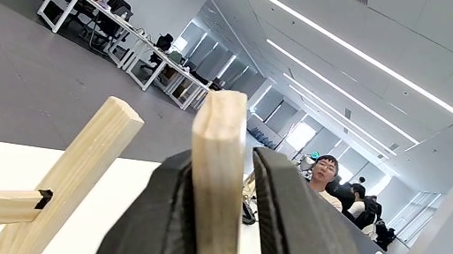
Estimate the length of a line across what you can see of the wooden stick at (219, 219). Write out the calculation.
True size ≈ 1.3 cm
Edges: (196, 218), (240, 220)
Size in the image = sqrt((240 - 196)^2 + (220 - 218)^2) = 44 px
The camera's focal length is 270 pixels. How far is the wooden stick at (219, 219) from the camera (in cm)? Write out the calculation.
Depth = focal length * true size / size in the image = 270 * 1.3 / 44 = 8.0 cm
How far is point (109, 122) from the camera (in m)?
0.236
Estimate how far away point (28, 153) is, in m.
0.446
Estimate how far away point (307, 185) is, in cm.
7.1
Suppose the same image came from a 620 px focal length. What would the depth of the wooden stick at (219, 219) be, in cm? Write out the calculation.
Depth = focal length * true size / size in the image = 620 * 1.3 / 44 = 18.3 cm
